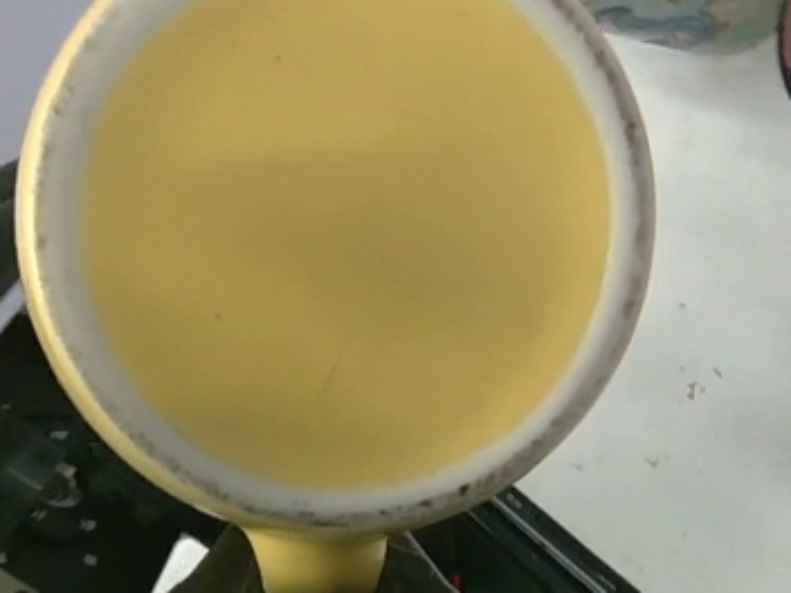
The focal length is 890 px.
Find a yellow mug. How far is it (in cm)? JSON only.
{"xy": [335, 198], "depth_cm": 8.4}
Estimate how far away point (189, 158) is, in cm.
8.3
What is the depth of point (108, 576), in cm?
23.7
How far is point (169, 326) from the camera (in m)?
0.083
